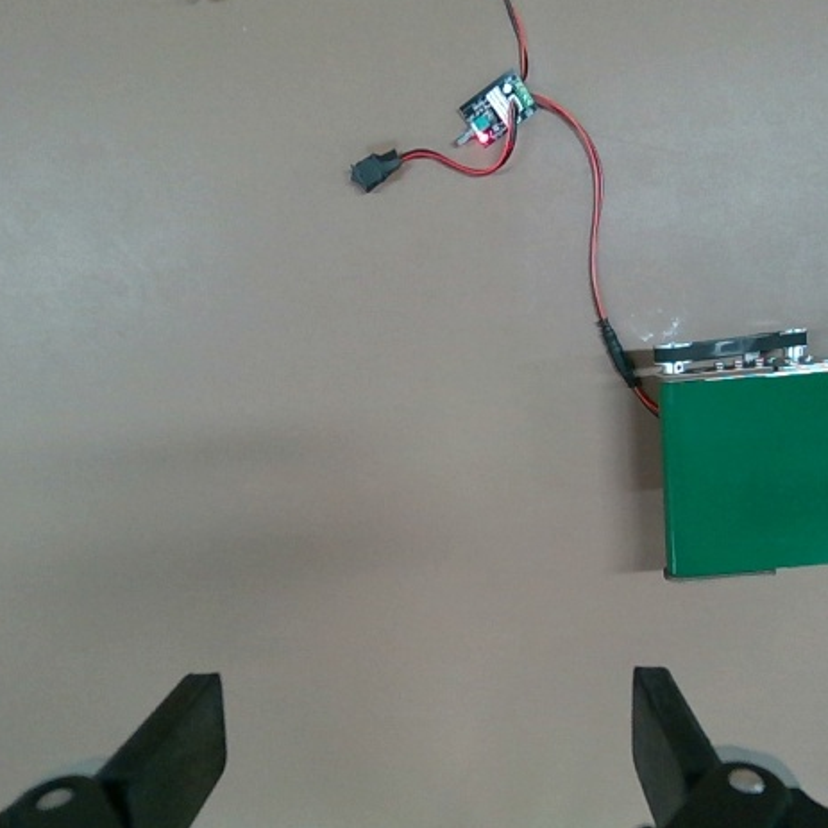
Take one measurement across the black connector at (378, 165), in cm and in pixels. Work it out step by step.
Physical span ≈ 3.8 cm
Endpoints: (357, 181), (397, 152)
Apparent span = √((397 - 357)² + (181 - 152)²) = 49 px
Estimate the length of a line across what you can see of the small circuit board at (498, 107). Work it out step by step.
Physical span ≈ 6.4 cm
Endpoints: (456, 139), (526, 88)
Apparent span = √((526 - 456)² + (139 - 88)²) = 87 px
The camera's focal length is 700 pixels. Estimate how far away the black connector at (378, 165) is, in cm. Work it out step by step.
Distance = focal length · physical span / apparent span = 700 · 3.8 / 49 = 54.3 cm
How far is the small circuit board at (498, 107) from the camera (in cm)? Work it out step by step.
Distance = focal length · physical span / apparent span = 700 · 6.4 / 87 = 51.5 cm
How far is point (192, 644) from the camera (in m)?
0.60
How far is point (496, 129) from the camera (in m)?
0.52
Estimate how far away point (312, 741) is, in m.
0.62
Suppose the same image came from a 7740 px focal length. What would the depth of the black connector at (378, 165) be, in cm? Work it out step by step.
Distance = focal length · physical span / apparent span = 7740 · 3.8 / 49 = 600.2 cm
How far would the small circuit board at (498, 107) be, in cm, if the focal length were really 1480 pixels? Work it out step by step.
Distance = focal length · physical span / apparent span = 1480 · 6.4 / 87 = 108.9 cm
